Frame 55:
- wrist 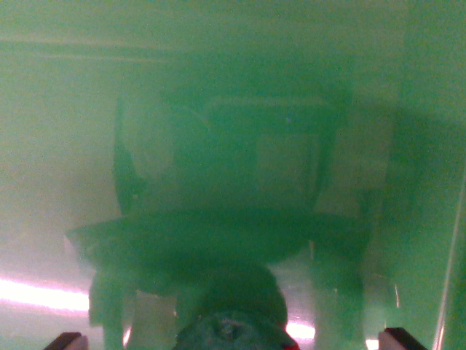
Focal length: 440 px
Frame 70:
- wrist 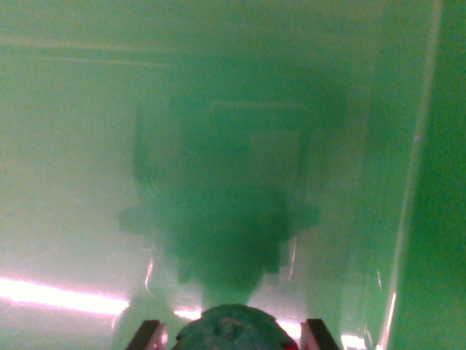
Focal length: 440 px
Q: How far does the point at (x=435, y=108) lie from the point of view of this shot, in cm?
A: 15.8 cm
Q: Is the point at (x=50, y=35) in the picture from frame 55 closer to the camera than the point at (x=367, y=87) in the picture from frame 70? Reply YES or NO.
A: YES
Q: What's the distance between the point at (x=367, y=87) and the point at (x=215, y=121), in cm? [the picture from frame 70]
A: 5.5 cm
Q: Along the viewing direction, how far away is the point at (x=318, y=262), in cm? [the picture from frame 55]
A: 15.3 cm
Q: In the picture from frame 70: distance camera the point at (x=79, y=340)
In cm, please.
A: 17.7 cm
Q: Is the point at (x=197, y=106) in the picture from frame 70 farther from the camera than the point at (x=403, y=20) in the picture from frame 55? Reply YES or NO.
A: YES
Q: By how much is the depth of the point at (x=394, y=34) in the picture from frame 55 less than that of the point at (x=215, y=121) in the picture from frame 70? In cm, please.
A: 2.2 cm
